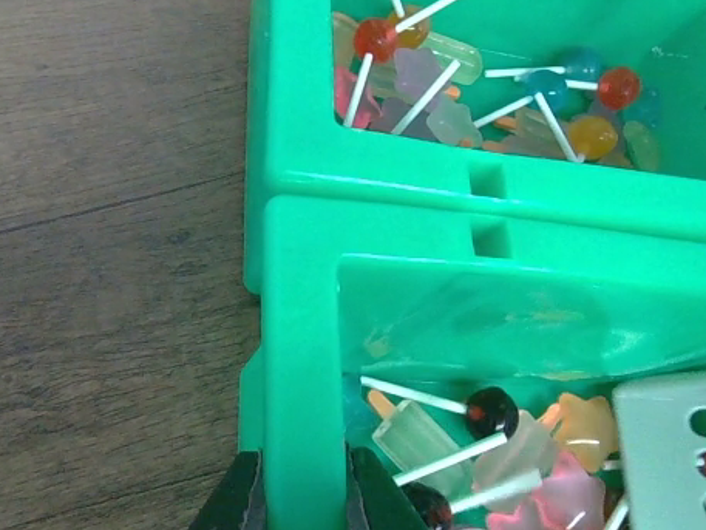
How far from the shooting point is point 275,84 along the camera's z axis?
0.091 metres

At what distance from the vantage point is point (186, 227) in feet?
0.534

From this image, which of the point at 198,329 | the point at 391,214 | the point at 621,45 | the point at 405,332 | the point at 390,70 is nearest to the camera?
the point at 391,214

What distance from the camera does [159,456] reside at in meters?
0.140

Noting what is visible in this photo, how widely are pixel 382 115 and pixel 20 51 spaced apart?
106 millimetres

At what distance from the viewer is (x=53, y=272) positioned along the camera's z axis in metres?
0.147

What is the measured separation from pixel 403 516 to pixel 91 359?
0.101 metres

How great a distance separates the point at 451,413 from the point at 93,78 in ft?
0.455

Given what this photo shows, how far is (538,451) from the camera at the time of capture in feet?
0.536

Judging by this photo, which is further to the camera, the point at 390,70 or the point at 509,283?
the point at 390,70

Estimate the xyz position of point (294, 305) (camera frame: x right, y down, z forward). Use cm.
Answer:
(-0.8, 0.5, 8.0)

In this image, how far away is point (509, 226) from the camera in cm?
9.6

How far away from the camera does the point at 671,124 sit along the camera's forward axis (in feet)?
0.686

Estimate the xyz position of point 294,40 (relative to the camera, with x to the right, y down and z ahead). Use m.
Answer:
(-0.009, -0.036, 0.095)

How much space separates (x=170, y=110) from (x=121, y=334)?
69 mm

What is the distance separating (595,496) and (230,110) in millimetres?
149

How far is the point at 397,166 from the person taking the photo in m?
0.091

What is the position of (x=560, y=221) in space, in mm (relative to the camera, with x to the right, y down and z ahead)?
(33, -7, 100)

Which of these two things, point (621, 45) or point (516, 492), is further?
point (621, 45)

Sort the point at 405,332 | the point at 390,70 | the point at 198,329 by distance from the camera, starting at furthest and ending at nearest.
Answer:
the point at 390,70, the point at 198,329, the point at 405,332

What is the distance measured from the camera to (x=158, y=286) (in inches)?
6.08

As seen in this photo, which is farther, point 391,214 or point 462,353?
point 462,353

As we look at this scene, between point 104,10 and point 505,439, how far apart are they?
171 mm
